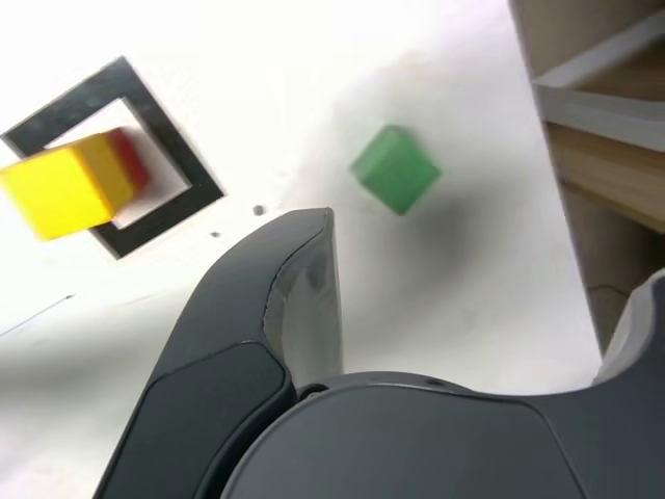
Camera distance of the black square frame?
25.2cm
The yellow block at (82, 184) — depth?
20.0cm
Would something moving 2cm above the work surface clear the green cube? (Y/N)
N
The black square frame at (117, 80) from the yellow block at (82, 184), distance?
9.1cm
